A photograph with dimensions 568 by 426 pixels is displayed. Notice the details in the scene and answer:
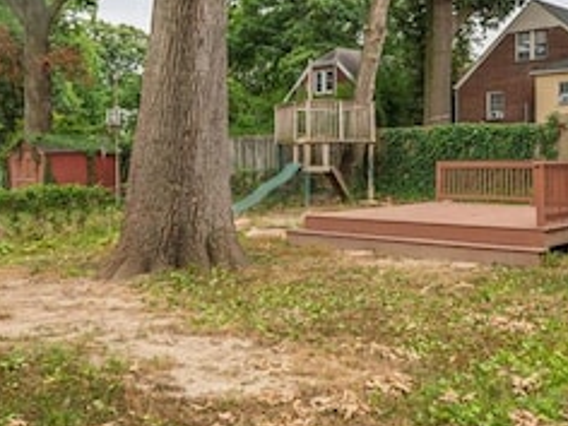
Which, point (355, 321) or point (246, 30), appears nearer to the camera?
point (355, 321)

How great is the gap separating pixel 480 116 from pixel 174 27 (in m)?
21.0

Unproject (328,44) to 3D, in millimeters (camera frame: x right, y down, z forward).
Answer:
(1886, -6877, 26701)

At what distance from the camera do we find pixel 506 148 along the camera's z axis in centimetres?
1665

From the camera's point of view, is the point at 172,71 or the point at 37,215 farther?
the point at 37,215

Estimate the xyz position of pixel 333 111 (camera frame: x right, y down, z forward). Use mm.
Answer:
(1296, -2578, 16691)

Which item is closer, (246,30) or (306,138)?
(306,138)

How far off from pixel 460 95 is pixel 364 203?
12417mm

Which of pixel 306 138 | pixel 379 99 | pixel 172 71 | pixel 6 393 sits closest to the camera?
pixel 6 393

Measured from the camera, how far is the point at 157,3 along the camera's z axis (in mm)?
7764

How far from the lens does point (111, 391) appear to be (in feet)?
12.9

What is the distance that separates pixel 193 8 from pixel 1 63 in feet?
64.6

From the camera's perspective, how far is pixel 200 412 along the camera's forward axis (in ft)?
12.0

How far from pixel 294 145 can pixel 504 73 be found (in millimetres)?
13026

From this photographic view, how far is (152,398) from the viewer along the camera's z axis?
3882 mm

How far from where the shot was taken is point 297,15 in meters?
26.9

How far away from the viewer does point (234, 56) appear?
1073 inches

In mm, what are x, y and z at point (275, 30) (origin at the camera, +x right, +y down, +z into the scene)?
(-258, -7566, 27187)

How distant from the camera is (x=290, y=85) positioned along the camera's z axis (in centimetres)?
2748

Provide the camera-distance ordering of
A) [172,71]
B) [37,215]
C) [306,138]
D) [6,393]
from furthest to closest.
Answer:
[306,138]
[37,215]
[172,71]
[6,393]

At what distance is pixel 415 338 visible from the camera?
5.08m

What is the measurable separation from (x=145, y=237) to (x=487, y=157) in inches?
450

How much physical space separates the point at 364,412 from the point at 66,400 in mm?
1591
